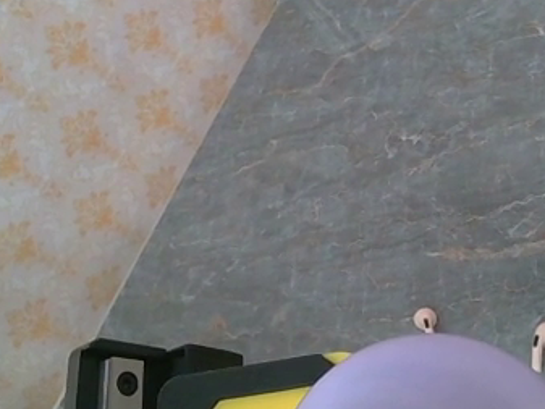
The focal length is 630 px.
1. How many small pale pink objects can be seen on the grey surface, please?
Two.
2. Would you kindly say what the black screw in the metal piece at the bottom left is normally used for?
It is normally used to fasten parts together.
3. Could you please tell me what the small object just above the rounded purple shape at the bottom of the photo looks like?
It looks like a pale pink earbud.
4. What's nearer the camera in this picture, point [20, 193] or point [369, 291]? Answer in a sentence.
Pretty sure it's point [369, 291].
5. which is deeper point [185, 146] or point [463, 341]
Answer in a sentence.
It would be point [185, 146].
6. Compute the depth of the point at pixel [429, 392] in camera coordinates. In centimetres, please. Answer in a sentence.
That's 8.6 centimeters.
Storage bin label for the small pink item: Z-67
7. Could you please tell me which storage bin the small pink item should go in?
Bin Z-67.
